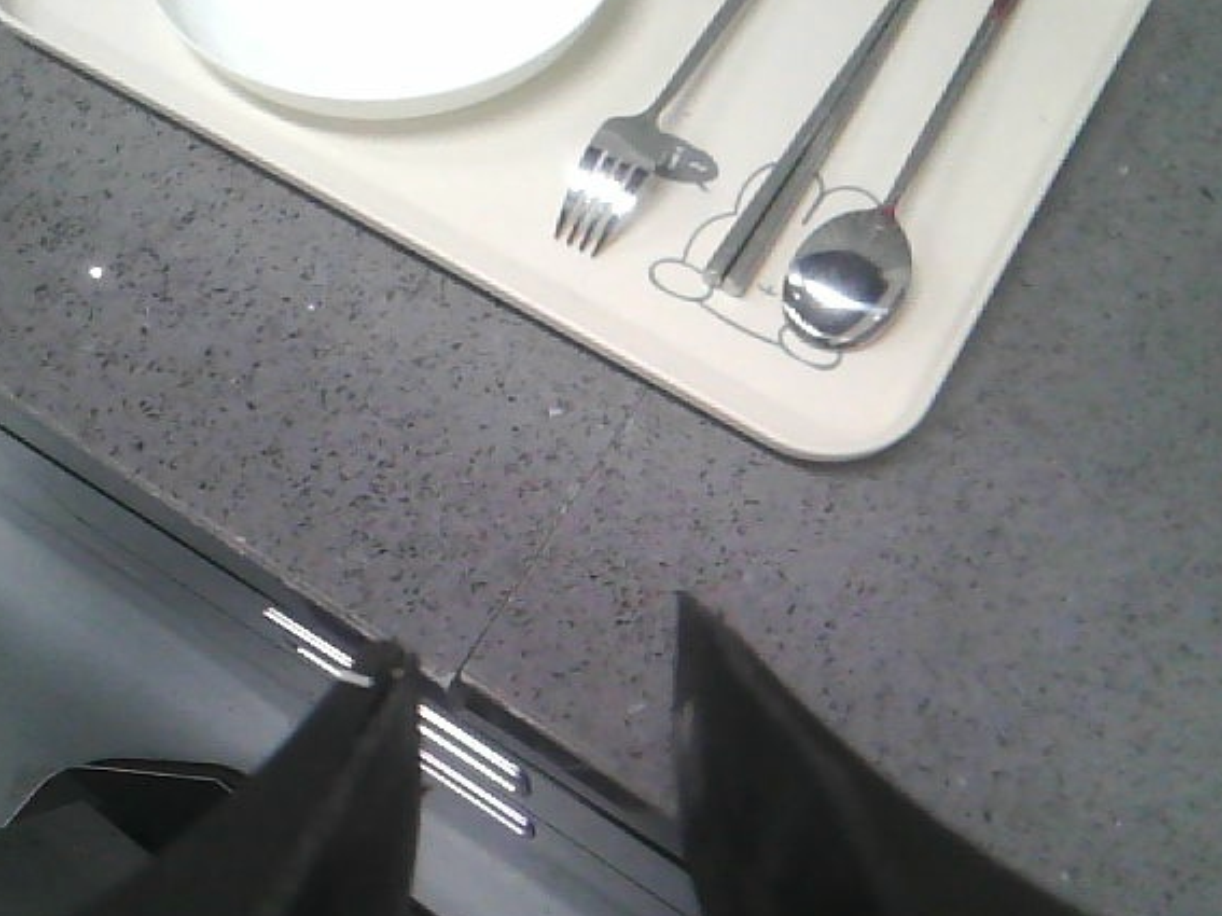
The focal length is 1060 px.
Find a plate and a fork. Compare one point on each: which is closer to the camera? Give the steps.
Plate: at (358, 24), depth ≈ 39.2 cm
Fork: at (632, 149), depth ≈ 35.3 cm
Comparison: 35.3 < 39.2
Answer: fork
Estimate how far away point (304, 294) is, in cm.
34.8
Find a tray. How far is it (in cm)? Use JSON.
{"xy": [460, 186], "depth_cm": 36.4}
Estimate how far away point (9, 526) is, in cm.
108.9
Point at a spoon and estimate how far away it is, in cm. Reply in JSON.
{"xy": [848, 279], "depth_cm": 33.6}
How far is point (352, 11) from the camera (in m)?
0.40
